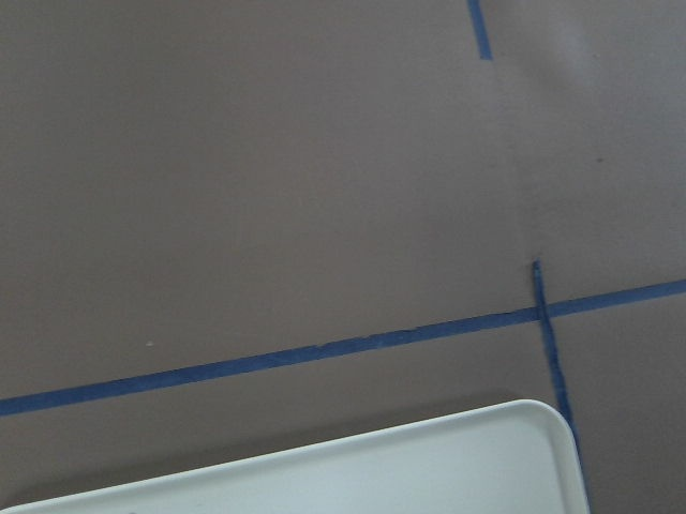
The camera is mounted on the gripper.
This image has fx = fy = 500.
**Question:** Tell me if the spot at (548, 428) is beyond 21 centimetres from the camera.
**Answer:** yes

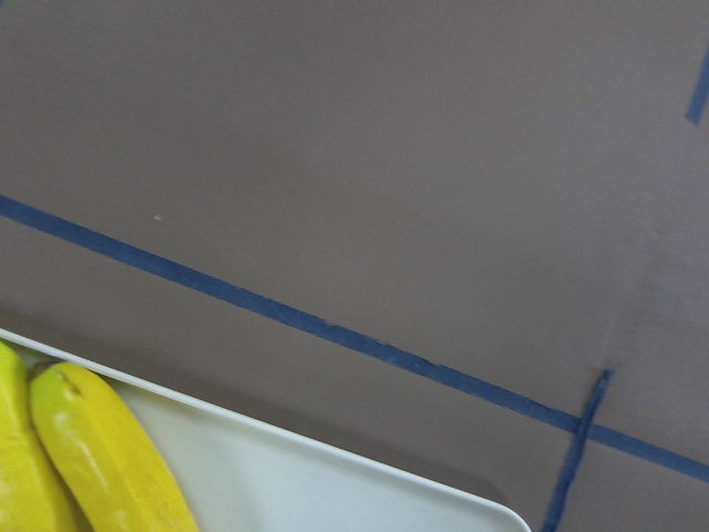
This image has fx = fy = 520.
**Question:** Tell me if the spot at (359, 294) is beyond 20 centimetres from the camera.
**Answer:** yes

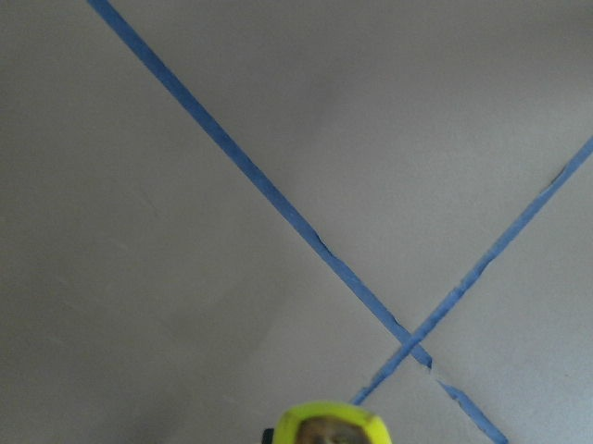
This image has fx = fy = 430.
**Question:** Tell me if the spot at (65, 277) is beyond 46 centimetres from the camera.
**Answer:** no

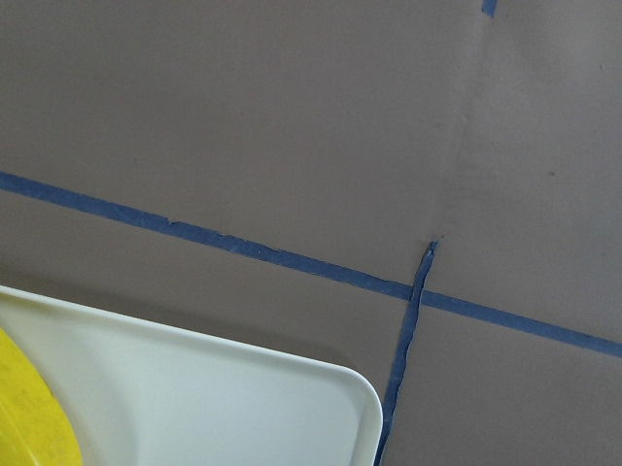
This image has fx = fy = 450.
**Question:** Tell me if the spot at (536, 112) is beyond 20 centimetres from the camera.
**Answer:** yes

